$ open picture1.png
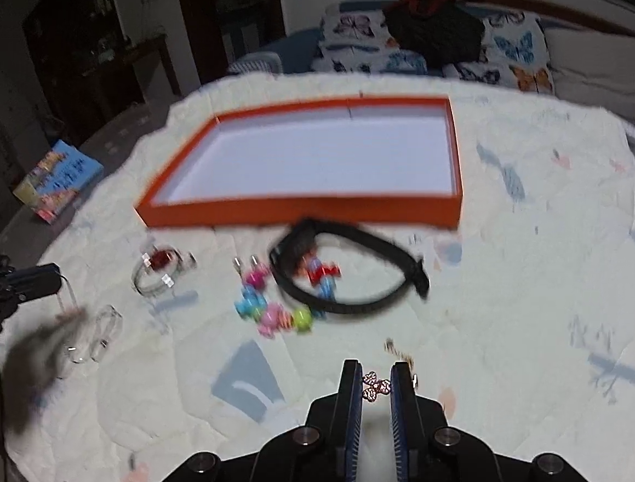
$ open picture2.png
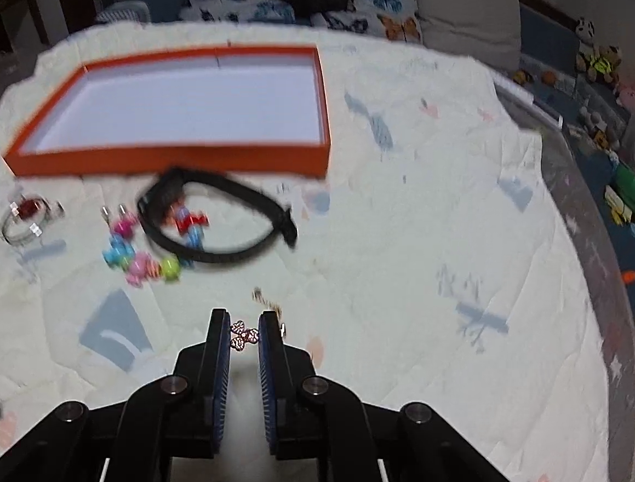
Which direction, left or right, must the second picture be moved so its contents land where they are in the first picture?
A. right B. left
A
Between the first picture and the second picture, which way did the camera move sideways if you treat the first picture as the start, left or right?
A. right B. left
A
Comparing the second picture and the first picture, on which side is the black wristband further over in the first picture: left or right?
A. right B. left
A
